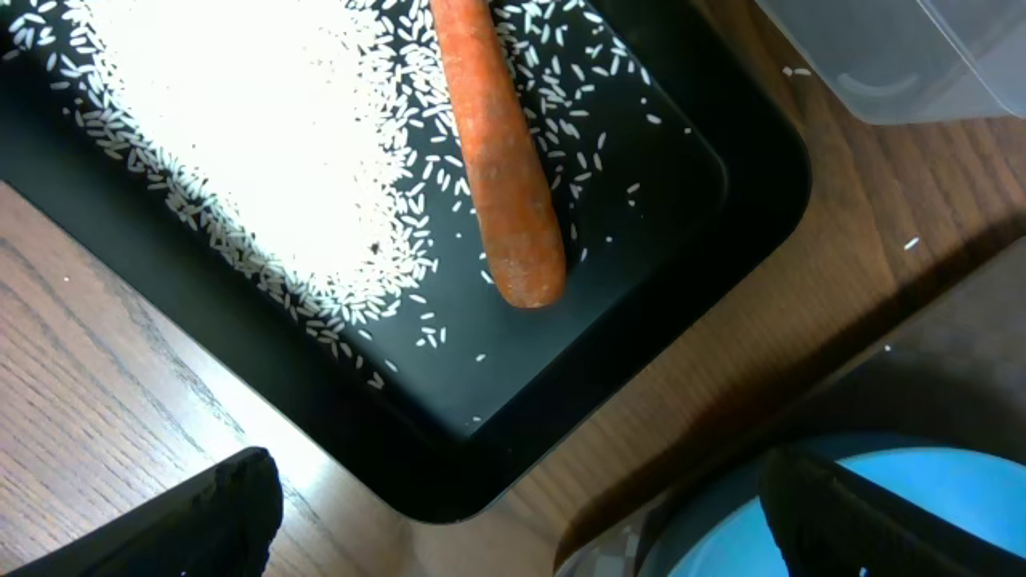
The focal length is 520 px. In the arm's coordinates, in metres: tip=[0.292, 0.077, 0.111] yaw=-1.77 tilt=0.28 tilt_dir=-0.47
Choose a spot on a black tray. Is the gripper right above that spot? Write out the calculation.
Black tray: at (436, 459)
Spot straight below the gripper: (492, 317)
Offset right in the image ≈ -0.024 m
Offset up in the image ≈ -0.060 m
Image right, in the arm's axes = (cos(yaw), sin(yaw)) = (cos(-1.77), sin(-1.77)) = (-0.198, -0.980)
Image up, in the arm's axes = (-sin(yaw), cos(yaw)) = (0.980, -0.198)
Move = offset right * image right + offset up * image up = -0.024 * (-0.198, -0.980) + (-0.060) * (0.980, -0.198) = (-0.054, 0.035) m
New position = tip + move = (0.292, 0.077) + (-0.054, 0.035) = (0.238, 0.112) m
Length of the move = sqrt((-0.054)^2 + 0.035^2) = 0.064 m
Lined up (within 0.02 m)? 0.064 >= 0.02, so no
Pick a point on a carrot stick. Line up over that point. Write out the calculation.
Carrot stick: at (510, 194)
Spot straight below the gripper: (492, 317)
Offset right in the image ≈ 0.006 m
Offset up in the image ≈ 0.049 m
Image right, in the arm's axes = (cos(yaw), sin(yaw)) = (cos(-1.77), sin(-1.77)) = (-0.198, -0.980)
Image up, in the arm's axes = (-sin(yaw), cos(yaw)) = (0.980, -0.198)
Move = offset right * image right + offset up * image up = 0.006 * (-0.198, -0.980) + 0.049 * (0.980, -0.198) = (0.047, -0.016) m
New position = tip + move = (0.292, 0.077) + (0.047, -0.016) = (0.339, 0.061) m
Length of the move = sqrt(0.047^2 + (-0.016)^2) = 0.050 m
Already lined up (within 0.02 m)? 0.050 >= 0.02, so no
